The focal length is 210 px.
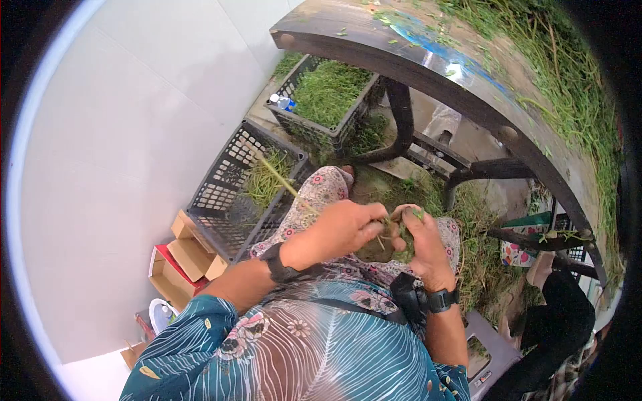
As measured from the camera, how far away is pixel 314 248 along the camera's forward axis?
0.25 meters

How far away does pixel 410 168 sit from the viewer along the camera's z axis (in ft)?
2.89

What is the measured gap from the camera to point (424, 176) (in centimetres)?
87.1

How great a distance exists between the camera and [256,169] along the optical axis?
0.99 meters

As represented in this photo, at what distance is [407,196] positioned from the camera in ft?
2.89

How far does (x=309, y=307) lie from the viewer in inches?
9.85

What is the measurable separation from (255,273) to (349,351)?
15.6 centimetres

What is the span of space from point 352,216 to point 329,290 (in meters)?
0.13

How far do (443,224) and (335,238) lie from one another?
1.090ft

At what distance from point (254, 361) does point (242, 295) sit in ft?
0.37

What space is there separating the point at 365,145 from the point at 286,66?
0.73m

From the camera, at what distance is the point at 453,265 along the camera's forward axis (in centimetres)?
37.6

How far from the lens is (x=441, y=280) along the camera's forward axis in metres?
0.25

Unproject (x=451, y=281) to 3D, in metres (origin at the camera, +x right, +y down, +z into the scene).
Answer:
(0.193, 0.111, 0.243)

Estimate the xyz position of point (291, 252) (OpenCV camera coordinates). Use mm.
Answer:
(-36, 57, 252)

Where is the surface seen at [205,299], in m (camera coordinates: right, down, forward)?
(-0.158, 0.128, 0.232)

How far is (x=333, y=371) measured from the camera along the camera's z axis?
15.9cm
